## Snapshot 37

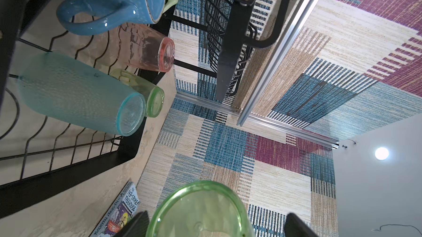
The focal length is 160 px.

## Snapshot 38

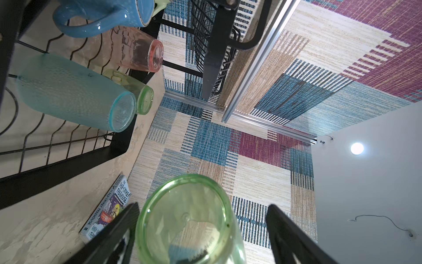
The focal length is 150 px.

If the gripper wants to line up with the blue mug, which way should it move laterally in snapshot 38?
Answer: Left.
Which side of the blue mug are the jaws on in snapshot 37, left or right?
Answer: Right.
